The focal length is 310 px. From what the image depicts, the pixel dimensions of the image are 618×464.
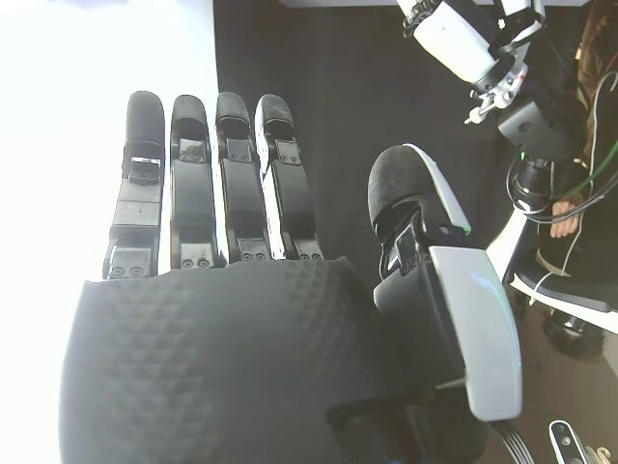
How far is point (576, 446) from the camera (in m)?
0.260
